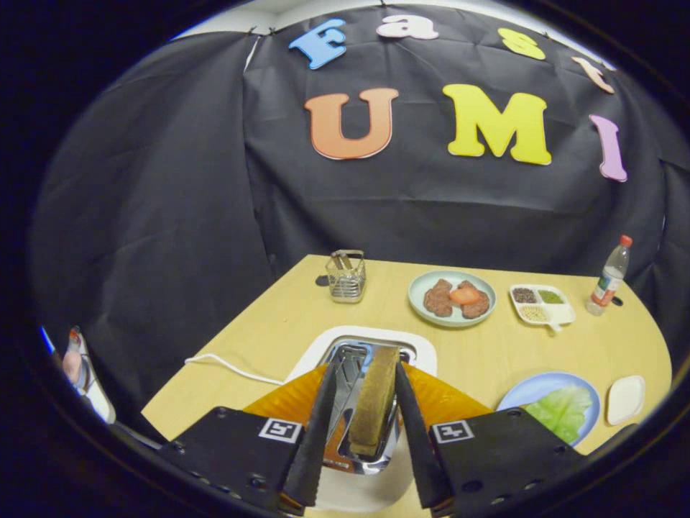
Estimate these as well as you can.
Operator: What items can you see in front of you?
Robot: I can see a toaster, a slice of bread, a small wire basket, plates of food, a divided dish, a bottle with a red cap and colorful letters on a dark backdrop.
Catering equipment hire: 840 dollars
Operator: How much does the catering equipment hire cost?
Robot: 840 dollars
Operator: Can you tell if pixel (298,416) is closer to the camera than the blue plate near (527,391)? Write 1 for yes and 0 for no.
Robot: 1
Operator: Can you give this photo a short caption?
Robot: A robot gripper holds a slice of bread over a toaster on a table set with food.
Operator: Give the depth of the table near (269,324) relative to the camera. No need to be exact.
Robot: Roughly 47 cm.
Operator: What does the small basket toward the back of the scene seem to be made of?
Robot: Metal wire
